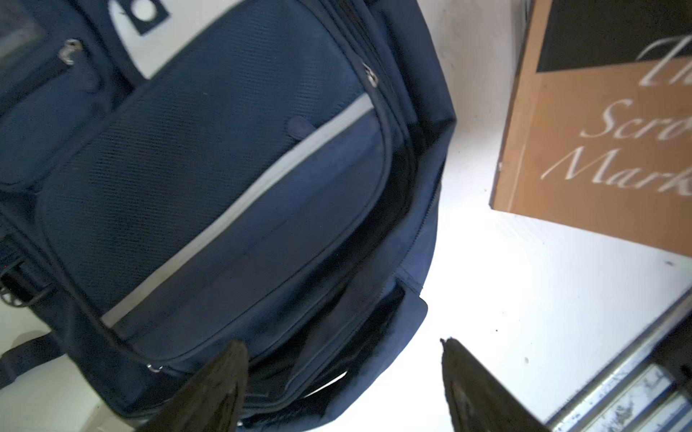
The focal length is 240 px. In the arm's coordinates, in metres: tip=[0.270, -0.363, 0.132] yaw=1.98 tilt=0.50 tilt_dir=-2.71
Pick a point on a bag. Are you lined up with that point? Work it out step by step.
Bag: at (224, 168)
Where the gripper would land: (344, 313)
Offset right in the picture ≈ -0.076 m
Offset up in the picture ≈ 0.082 m
Picture right, in the arm's axes = (cos(yaw), sin(yaw)) = (cos(1.98), sin(1.98)) = (-0.398, 0.917)
Picture up, in the arm's axes = (-sin(yaw), cos(yaw)) = (-0.917, -0.398)
Move = offset right × picture right + offset up × picture up = -0.076 × (-0.398, 0.917) + 0.082 × (-0.917, -0.398) = (-0.045, -0.102) m
Target = tip + move = (0.270, -0.363) + (-0.045, -0.102) = (0.225, -0.465) m
Length of the move = √((-0.045)² + (-0.102)²) = 0.111 m
Lined up (within 0.02 m)? 0.111 ≥ 0.02, so no
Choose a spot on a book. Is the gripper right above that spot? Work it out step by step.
Book: at (599, 149)
Where the gripper would land: (344, 313)
Offset right in the picture ≈ 0.107 m
Offset up in the picture ≈ 0.076 m
Picture right, in the arm's axes = (cos(yaw), sin(yaw)) = (cos(1.98), sin(1.98)) = (-0.398, 0.917)
Picture up, in the arm's axes = (-sin(yaw), cos(yaw)) = (-0.917, -0.398)
Move = offset right × picture right + offset up × picture up = 0.107 × (-0.398, 0.917) + 0.076 × (-0.917, -0.398) = (-0.112, 0.068) m
Target = tip + move = (0.270, -0.363) + (-0.112, 0.068) = (0.158, -0.295) m
Length of the move = √((-0.112)² + 0.068²) = 0.131 m
Lined up (within 0.02 m)? 0.131 ≥ 0.02, so no
